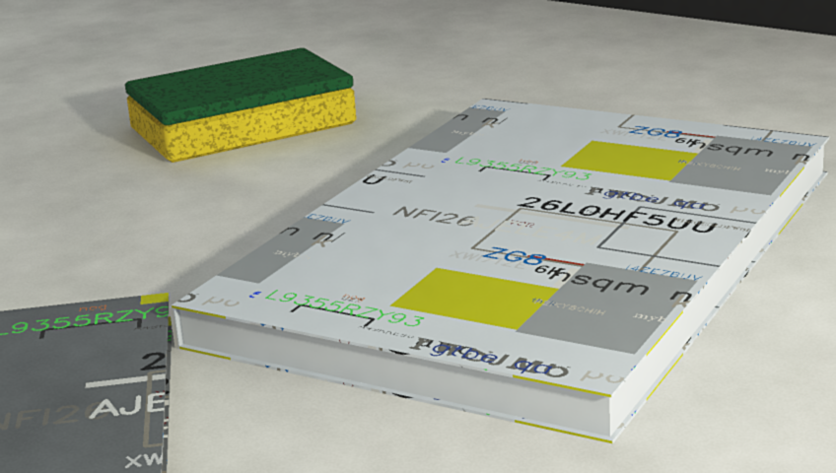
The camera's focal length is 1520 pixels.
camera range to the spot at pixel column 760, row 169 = 58.9 cm
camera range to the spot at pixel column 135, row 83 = 72.0 cm
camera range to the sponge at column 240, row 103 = 68.9 cm
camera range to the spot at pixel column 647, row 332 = 46.8 cm
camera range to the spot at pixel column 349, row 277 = 52.0 cm
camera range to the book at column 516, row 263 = 52.2 cm
